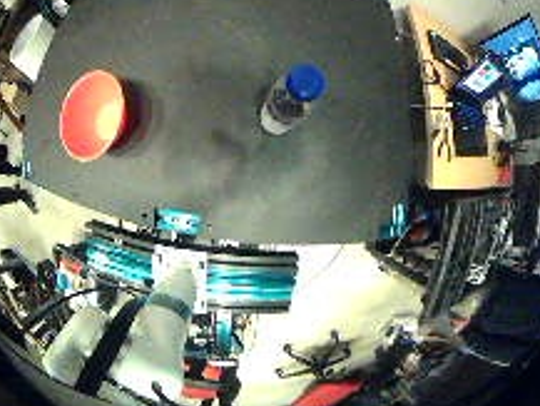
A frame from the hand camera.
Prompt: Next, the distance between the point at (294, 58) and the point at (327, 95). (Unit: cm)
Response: About 11.9 cm.

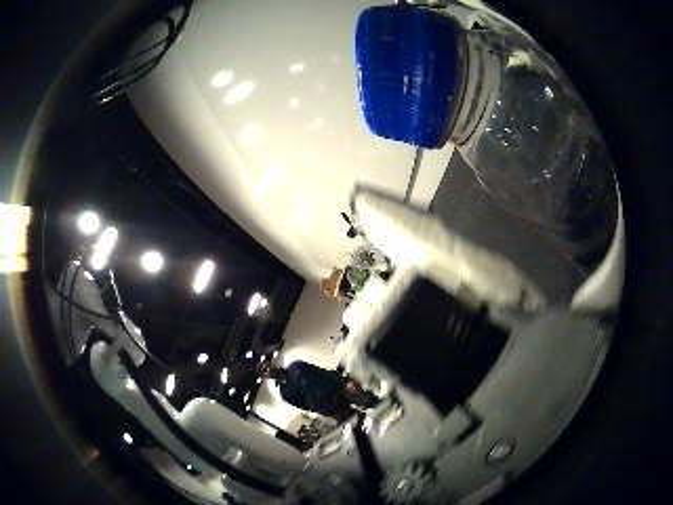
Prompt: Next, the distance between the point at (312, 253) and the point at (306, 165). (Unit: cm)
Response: About 192.6 cm.

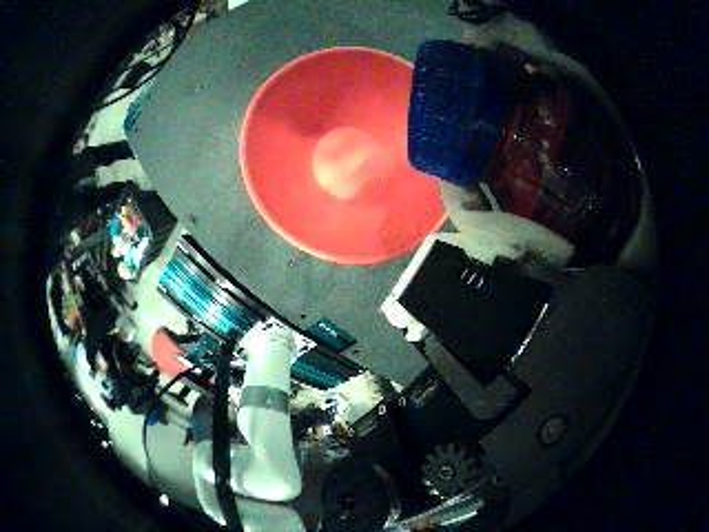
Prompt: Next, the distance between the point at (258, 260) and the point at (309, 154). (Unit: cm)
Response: About 14.2 cm.

